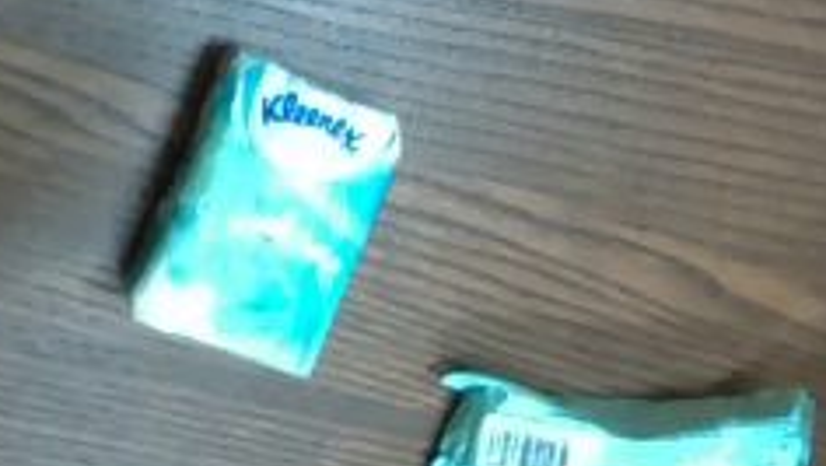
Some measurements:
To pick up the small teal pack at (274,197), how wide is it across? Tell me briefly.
The width of the small teal pack at (274,197) is 52 millimeters.
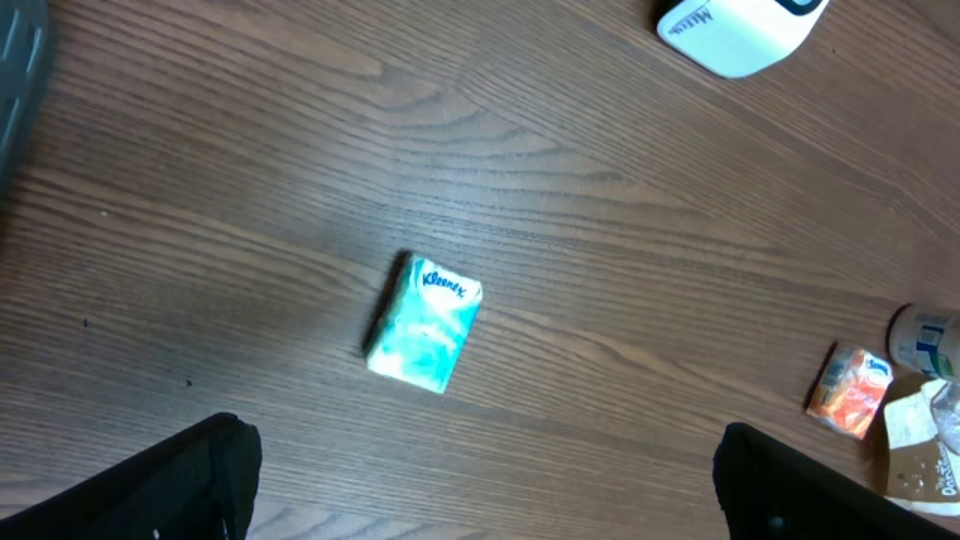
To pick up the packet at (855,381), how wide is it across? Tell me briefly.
The width of the packet at (855,381) is 56 millimeters.
